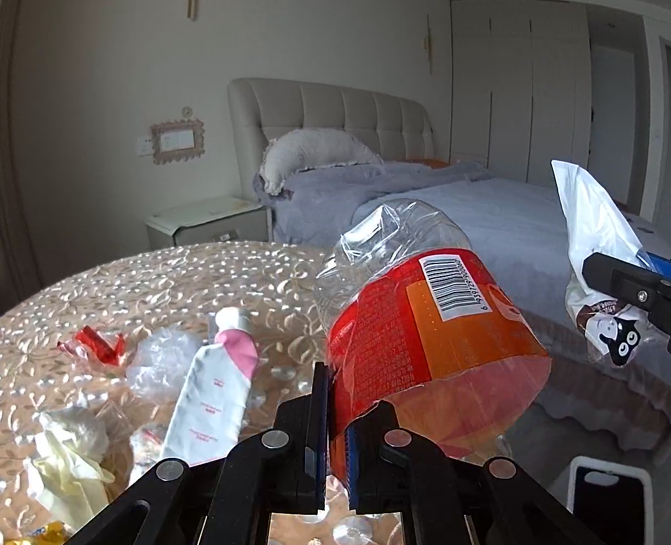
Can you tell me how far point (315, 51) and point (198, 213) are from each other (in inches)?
49.79

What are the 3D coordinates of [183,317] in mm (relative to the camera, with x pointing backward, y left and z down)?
(-409, 199, 58)

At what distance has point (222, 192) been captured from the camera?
1627 millimetres

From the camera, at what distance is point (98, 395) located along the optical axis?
0.264 m

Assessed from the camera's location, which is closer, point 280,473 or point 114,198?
point 280,473

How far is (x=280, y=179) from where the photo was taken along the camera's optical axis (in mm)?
1446

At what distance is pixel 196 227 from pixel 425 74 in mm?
2539

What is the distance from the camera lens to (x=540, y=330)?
0.808 meters

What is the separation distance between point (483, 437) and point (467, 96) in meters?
3.703

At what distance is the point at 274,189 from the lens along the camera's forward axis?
1410 millimetres

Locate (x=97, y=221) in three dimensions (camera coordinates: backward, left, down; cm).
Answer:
(-119.3, 103.0, -23.9)

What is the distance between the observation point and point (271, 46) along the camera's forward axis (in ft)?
5.021

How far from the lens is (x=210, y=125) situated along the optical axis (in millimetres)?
1465

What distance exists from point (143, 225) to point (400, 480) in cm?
161.2

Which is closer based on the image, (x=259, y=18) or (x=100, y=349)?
(x=100, y=349)

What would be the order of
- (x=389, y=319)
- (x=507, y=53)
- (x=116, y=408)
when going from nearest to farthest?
(x=389, y=319) < (x=116, y=408) < (x=507, y=53)

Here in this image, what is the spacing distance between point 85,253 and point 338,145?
135.8 cm

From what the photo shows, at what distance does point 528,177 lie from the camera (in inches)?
111.96

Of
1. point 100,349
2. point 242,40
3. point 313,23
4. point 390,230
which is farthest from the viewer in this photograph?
point 313,23

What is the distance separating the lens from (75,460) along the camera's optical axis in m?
0.139

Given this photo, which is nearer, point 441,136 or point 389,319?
point 389,319

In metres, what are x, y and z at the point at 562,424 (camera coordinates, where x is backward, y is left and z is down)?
(-0.807, -0.723, 0.464)

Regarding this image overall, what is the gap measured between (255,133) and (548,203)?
1.525 metres
